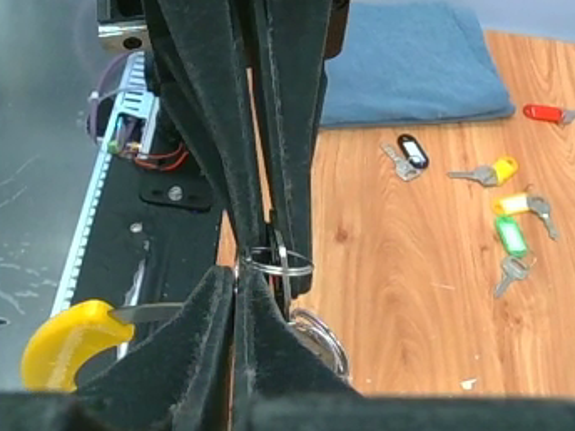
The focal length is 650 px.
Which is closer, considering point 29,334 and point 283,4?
point 283,4

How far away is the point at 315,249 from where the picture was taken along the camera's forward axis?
0.617m

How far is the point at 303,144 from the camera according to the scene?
0.160m

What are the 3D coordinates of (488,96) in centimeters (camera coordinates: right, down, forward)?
(22.6, -13.5, 73.6)

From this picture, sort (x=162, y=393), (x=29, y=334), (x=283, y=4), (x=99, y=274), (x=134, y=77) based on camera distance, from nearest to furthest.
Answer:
(x=162, y=393) → (x=283, y=4) → (x=29, y=334) → (x=99, y=274) → (x=134, y=77)

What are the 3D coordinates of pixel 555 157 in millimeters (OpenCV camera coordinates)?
(297, -64, 728)

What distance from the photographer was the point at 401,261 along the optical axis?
623 mm

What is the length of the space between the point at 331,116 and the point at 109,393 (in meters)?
0.639

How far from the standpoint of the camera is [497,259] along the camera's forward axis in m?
0.640

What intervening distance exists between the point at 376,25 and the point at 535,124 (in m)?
0.221

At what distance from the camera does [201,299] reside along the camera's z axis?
0.121 meters

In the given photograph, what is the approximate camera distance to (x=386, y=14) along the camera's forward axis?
80.8cm

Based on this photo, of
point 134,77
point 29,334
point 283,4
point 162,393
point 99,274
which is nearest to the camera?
point 162,393

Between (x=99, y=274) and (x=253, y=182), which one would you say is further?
(x=99, y=274)

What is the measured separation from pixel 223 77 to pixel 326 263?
1.531 feet

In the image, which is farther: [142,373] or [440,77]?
[440,77]

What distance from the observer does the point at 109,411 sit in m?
0.071

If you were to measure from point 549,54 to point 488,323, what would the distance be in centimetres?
41.2

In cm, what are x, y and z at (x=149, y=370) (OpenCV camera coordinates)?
(-1.9, 2.1, 8.7)

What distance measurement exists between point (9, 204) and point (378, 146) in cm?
37.8

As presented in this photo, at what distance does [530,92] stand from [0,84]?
606 mm

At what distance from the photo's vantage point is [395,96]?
72.5 centimetres

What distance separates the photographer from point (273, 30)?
0.150 m
